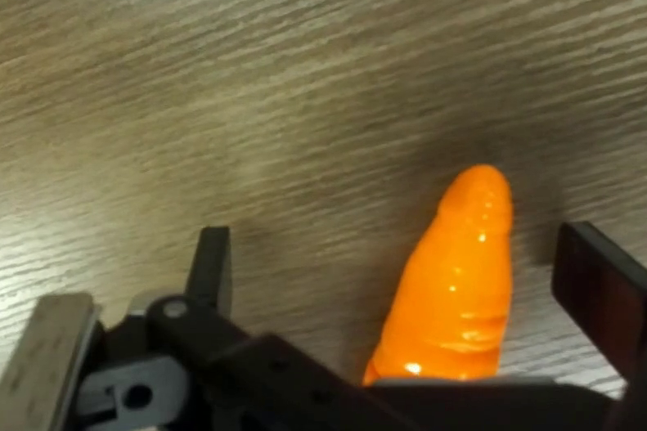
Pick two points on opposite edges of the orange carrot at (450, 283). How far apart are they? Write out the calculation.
Physical size ≈ 2.8 cm
Edges: (405, 266), (510, 306)
Size in pixels = √((510 - 405)² + (306 - 266)²) = 112 px
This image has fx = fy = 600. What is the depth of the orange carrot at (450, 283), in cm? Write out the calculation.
Distance from the camera = focal length · physical size / size in pixels = 600 · 2.8 / 112 = 15.0 cm
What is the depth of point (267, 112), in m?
0.165
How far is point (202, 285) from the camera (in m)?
0.128
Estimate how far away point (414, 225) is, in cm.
17.1
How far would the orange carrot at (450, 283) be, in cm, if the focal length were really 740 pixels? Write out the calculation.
Distance from the camera = focal length · physical size / size in pixels = 740 · 2.8 / 112 = 18.5 cm
